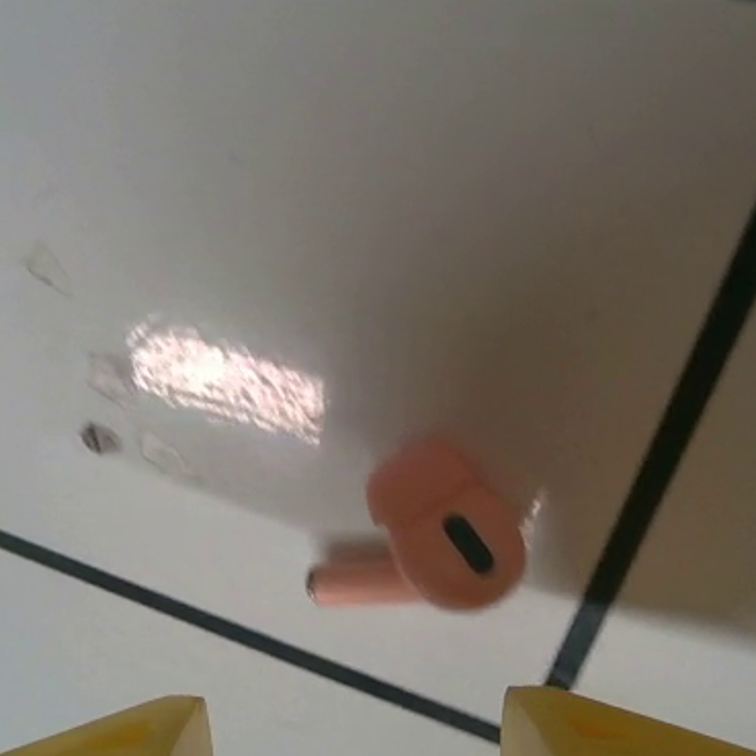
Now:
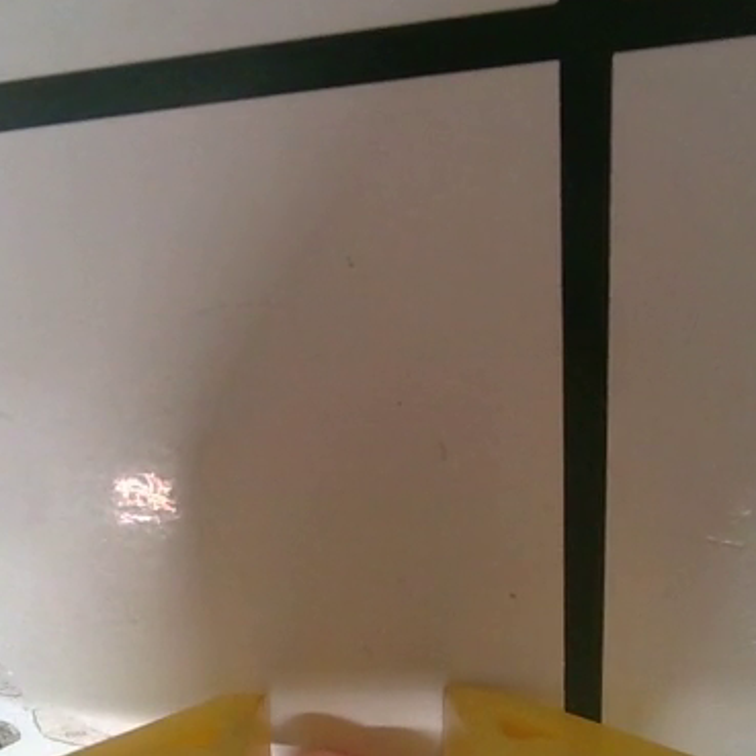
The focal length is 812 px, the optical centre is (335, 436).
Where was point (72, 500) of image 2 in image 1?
[261, 255]
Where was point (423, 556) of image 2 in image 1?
[533, 401]
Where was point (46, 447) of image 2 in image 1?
[259, 200]
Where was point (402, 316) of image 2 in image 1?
[608, 190]
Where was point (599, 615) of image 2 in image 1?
[654, 502]
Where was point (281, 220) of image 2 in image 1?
[546, 73]
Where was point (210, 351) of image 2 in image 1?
[436, 164]
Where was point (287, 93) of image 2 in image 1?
out of view
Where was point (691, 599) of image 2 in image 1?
[735, 513]
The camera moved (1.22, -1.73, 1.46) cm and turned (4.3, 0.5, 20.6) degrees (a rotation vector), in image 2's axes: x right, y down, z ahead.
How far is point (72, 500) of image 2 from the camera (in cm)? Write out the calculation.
In image 1: (261, 255)
Lens distortion: small
Corrected for the turn = (261, 255) rotated by (-4.3, -0.5, -20.6) degrees = (207, 355)
Disparity in y = 355 − 500 = -145 px
Pixels from centre = 355 − 436 = -81 px
Depth = (focal length × move down − pixels from centre × move ahead) ÷ disparity = (812 × (-1.73) − (-81) × 1.46) ÷ (-145) = (-1404.76 − (-118.26)) ÷ (-145) = -1286.5 ÷ (-145) = 8.9 cm
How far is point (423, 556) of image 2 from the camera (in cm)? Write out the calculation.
In image 1: (533, 401)
Lens distortion: small
Corrected for the turn = (533, 401) rotated by (-4.3, -0.5, -20.6) degrees = (511, 395)
Disparity in y = 395 − 556 = -161 px
Pixels from centre = 395 − 436 = -41 px
Depth = (focal length × move down − pixels from centre × move ahead) ÷ disparity = (812 × (-1.73) − (-41) × 1.46) ÷ (-161) = (-1404.76 − (-59.86)) ÷ (-161) = -1344.9 ÷ (-161) = 8.4 cm
